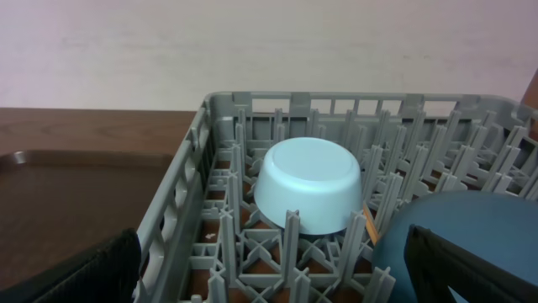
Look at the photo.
the bowl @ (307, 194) observed depth: 242 mm
the rack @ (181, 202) fingertip range: 189 mm
the bowl horizontal side vs hand: right
